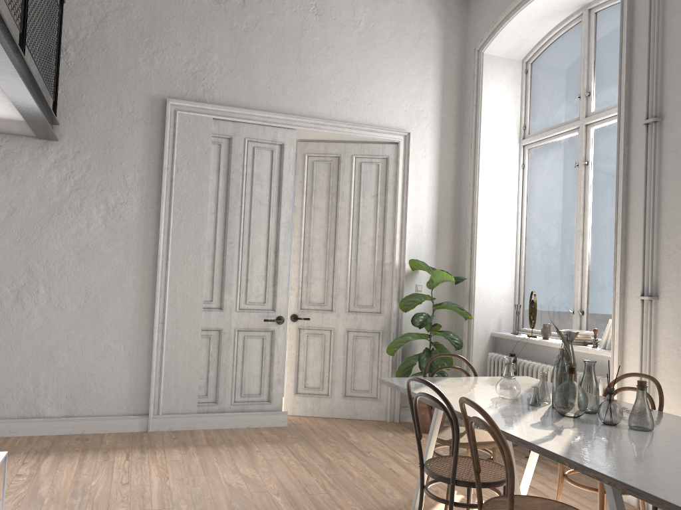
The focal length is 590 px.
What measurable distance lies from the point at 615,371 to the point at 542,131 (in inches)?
103

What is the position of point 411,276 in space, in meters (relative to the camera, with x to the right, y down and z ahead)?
(0.72, 0.17, 6.00)

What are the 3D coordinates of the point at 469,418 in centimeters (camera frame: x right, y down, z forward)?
(59, 73, 270)

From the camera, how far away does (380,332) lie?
594 cm

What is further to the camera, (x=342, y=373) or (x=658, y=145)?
(x=342, y=373)

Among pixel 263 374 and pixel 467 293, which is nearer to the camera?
pixel 263 374

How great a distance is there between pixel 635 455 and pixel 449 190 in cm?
426

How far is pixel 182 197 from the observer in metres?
5.28

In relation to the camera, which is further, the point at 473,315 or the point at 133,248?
the point at 473,315

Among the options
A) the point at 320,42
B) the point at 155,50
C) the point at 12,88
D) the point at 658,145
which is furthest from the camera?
the point at 320,42

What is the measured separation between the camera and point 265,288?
5546 mm

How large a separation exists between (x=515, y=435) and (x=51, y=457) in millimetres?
3477

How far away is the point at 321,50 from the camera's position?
5737 mm

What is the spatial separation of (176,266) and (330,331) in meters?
1.68

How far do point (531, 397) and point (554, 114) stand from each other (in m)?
3.48

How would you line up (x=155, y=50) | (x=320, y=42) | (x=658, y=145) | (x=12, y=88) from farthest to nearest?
1. (x=320, y=42)
2. (x=155, y=50)
3. (x=658, y=145)
4. (x=12, y=88)

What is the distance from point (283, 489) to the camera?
3.85 metres

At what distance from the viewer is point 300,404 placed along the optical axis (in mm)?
5956

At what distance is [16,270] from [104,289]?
694 millimetres

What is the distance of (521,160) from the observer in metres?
5.99

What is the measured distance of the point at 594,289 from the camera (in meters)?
5.00

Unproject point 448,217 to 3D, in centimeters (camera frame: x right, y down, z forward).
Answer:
(113, -45, 615)

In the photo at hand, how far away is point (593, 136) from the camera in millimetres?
5104
